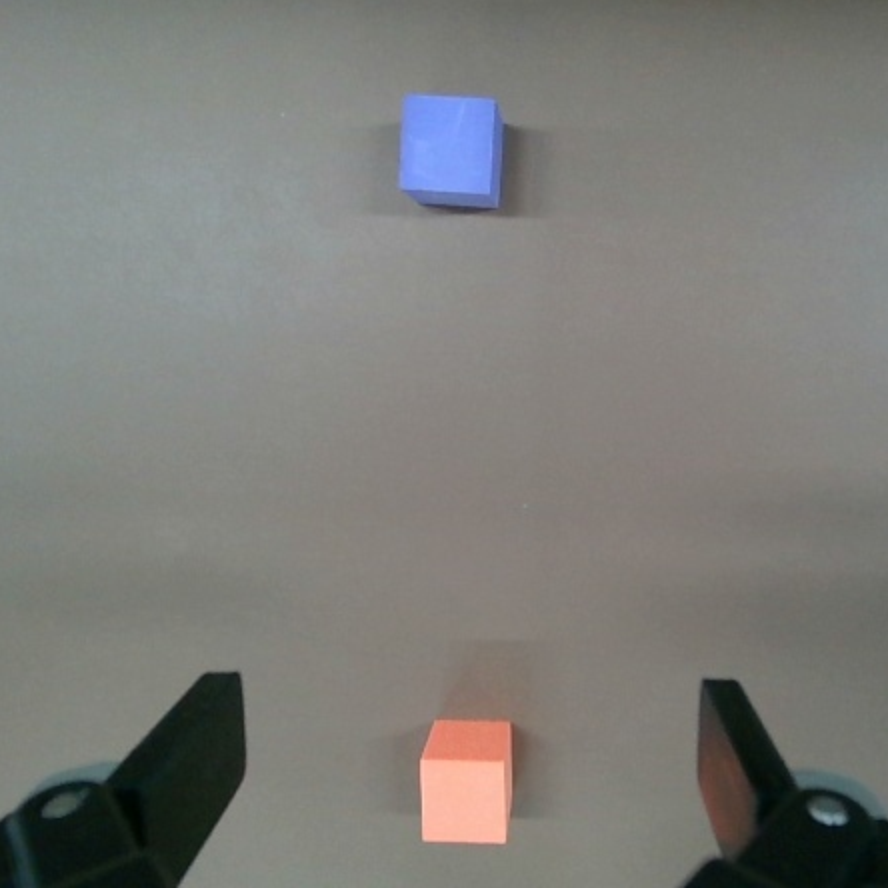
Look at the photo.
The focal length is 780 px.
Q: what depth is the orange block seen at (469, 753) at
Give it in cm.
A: about 56.2 centimetres
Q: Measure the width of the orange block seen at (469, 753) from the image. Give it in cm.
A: about 6.4 centimetres
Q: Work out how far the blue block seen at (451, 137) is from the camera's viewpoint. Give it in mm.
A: about 491 millimetres
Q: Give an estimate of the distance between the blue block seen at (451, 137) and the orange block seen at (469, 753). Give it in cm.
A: about 42.9 centimetres
